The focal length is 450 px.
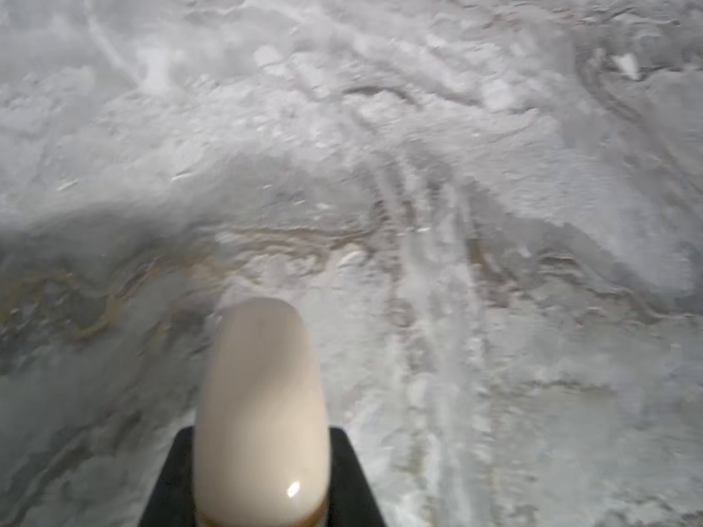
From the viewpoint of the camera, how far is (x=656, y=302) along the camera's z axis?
26.3 centimetres

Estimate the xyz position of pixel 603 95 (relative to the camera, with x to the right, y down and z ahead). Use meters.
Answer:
(0.143, -0.094, 0.284)

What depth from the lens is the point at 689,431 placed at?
0.832ft

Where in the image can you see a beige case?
(262, 374)

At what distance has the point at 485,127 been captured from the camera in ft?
0.730

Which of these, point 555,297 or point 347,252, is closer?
point 347,252

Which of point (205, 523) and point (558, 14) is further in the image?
point (558, 14)

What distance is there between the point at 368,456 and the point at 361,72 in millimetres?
138

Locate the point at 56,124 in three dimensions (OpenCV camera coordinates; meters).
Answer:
(-0.089, -0.039, 0.117)

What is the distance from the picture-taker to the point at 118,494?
0.114 meters

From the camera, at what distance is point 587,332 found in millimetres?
230

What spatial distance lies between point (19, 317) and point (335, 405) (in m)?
0.098

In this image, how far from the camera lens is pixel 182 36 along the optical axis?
0.144 meters

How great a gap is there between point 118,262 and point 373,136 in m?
0.111

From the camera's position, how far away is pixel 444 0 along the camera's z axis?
22.6 centimetres

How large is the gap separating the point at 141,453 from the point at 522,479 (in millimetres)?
141

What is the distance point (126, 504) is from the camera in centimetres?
11.4

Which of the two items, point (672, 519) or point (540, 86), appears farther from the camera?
point (540, 86)
